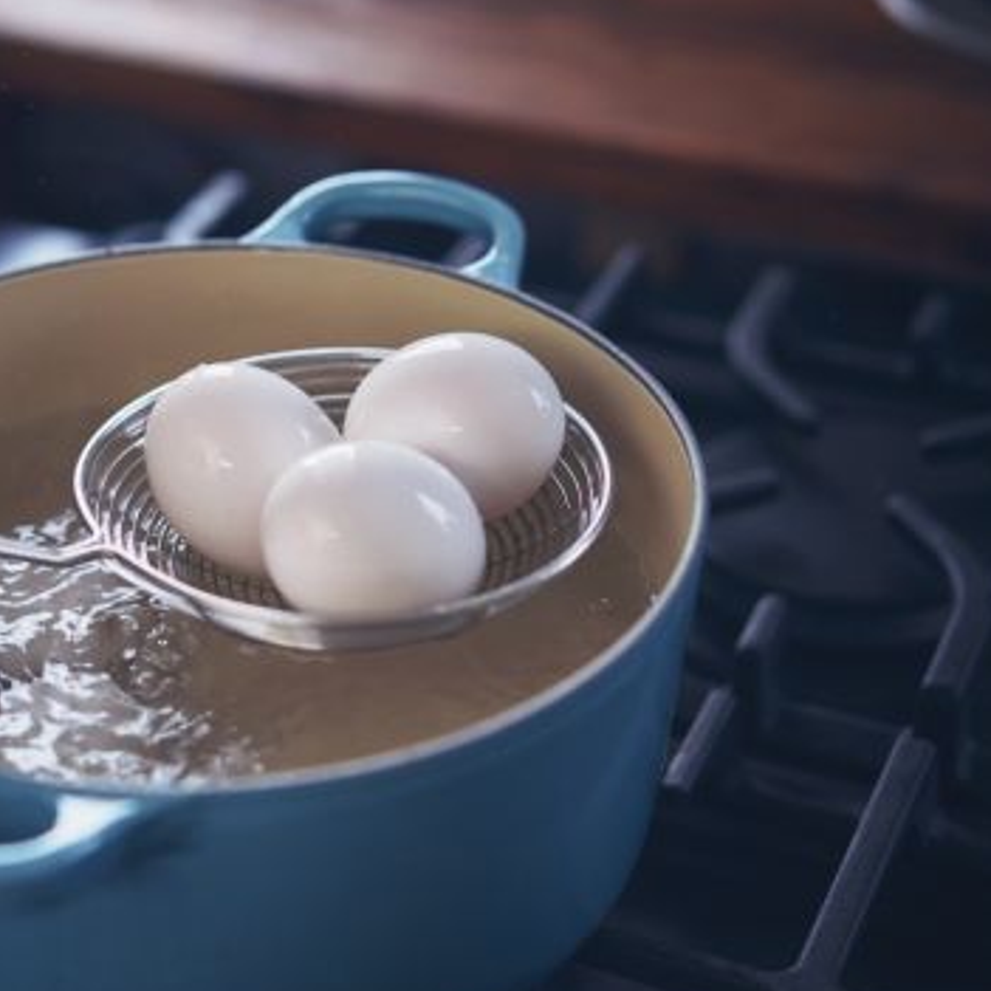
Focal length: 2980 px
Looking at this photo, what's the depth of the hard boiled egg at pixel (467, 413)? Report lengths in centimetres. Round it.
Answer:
75
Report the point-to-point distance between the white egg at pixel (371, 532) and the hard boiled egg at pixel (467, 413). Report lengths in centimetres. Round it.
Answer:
5
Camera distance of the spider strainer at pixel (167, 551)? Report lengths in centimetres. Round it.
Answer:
80
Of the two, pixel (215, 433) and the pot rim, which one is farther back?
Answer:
pixel (215, 433)
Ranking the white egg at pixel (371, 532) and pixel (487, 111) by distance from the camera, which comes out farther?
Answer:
pixel (487, 111)
